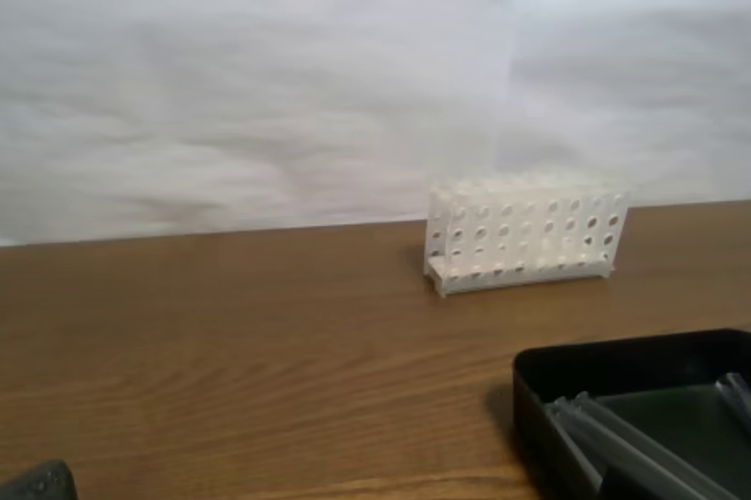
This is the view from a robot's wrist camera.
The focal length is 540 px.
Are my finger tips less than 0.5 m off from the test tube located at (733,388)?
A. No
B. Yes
B. Yes
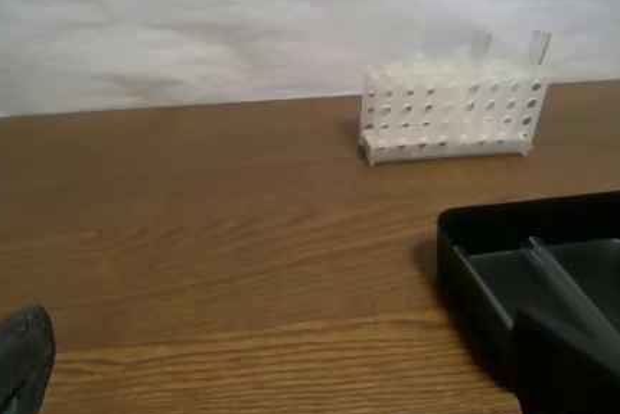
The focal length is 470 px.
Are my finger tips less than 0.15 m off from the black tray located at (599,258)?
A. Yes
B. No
B. No
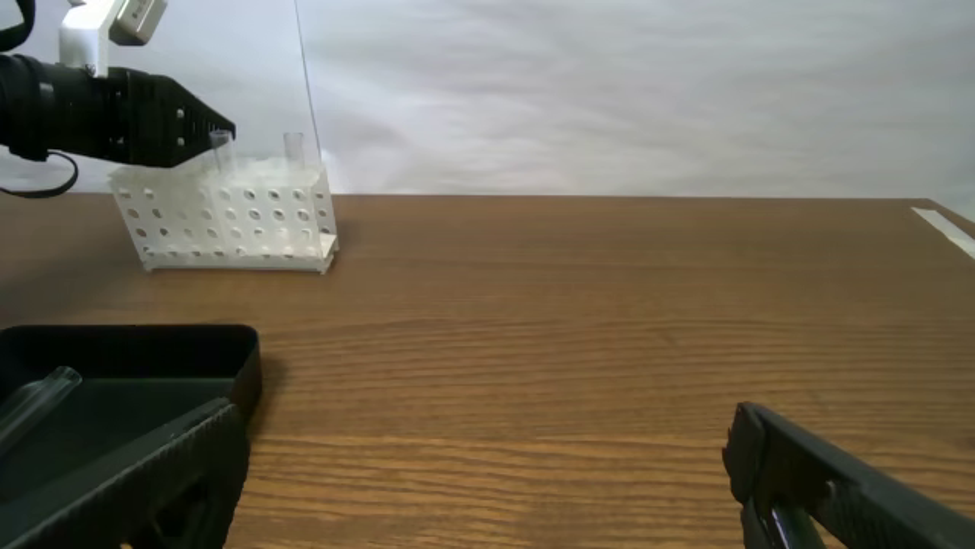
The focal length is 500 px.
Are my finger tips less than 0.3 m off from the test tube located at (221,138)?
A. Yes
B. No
B. No
